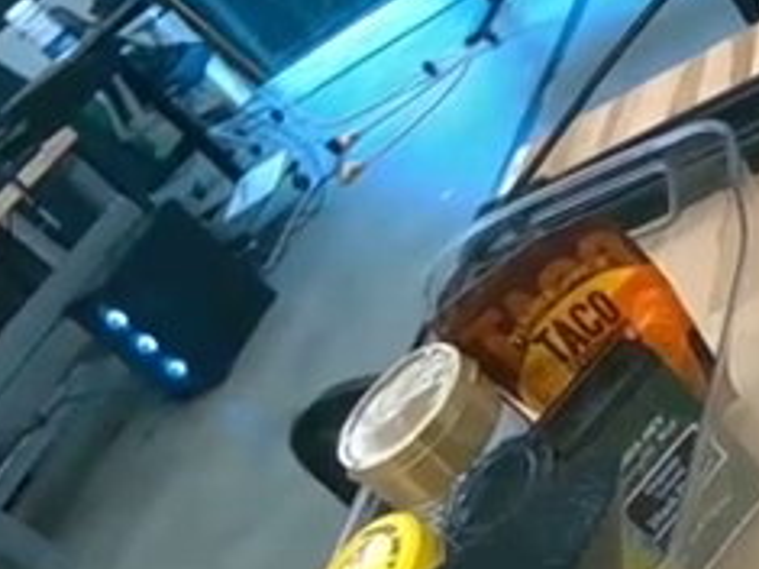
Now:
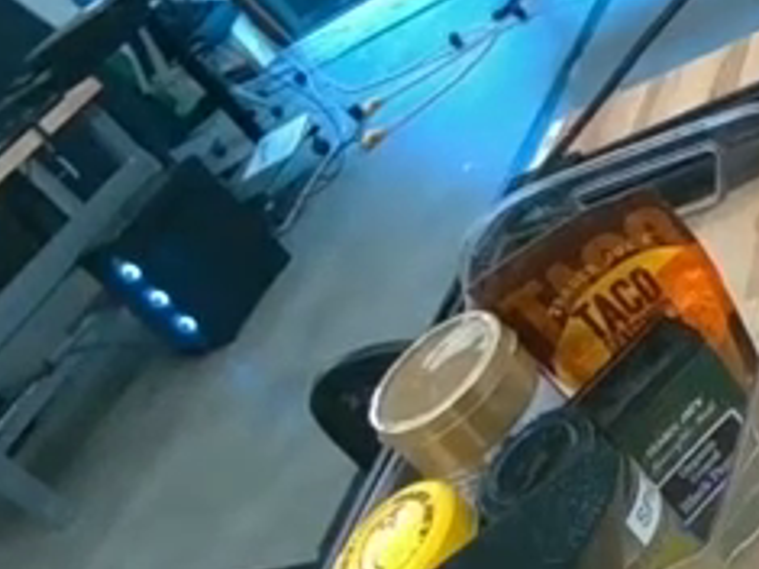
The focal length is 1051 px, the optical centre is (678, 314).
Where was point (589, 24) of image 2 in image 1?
[560, 44]
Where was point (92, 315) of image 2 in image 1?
[80, 364]
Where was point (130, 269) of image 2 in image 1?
[117, 316]
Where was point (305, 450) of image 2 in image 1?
[299, 486]
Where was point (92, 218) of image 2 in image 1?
[76, 267]
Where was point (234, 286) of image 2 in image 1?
[221, 326]
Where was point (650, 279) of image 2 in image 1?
[608, 301]
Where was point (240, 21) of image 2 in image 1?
[213, 62]
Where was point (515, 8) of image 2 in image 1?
[486, 32]
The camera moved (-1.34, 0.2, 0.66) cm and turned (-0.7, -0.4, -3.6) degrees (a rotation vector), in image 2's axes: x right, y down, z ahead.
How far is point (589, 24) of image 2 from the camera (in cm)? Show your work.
Match in image 1: (560, 44)
Lens distortion: small
Without the rotation = (560, 44) rotated by (0.7, 0.4, 3.6) degrees = (585, 24)
Parallax in x = 585 − 589 = -4 px, too small to triangulate
Estimated depth ≈ 392.5 cm
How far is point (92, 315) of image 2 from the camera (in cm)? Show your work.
Match in image 1: (80, 364)
Lens distortion: small
Without the rotation = (80, 364) rotated by (0.7, 0.4, 3.6) degrees = (88, 314)
Parallax in x = 88 − 92 = -4 px, too small to triangulate
Estimated depth ≈ 370.2 cm
